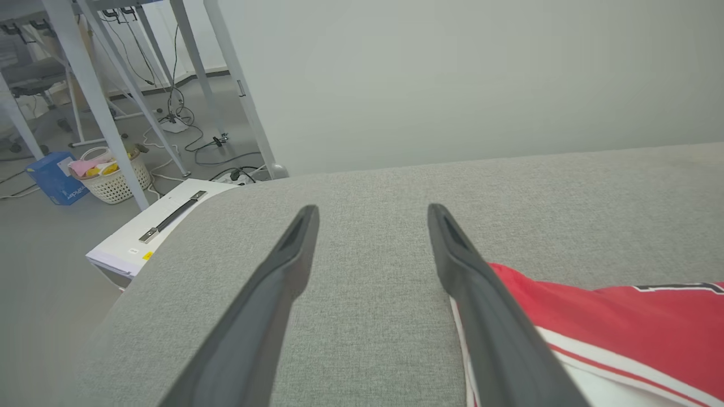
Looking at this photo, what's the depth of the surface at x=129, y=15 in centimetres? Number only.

204.7

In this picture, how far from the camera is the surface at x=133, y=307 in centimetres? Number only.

28.7

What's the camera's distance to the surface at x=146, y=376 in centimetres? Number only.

22.1

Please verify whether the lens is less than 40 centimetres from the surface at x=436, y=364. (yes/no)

yes

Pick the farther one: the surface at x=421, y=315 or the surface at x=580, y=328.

surface at x=421, y=315

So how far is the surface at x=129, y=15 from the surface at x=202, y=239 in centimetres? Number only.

275.5

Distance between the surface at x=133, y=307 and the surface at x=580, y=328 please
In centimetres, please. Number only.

40.9

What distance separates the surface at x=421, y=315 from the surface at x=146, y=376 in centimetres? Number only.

23.6

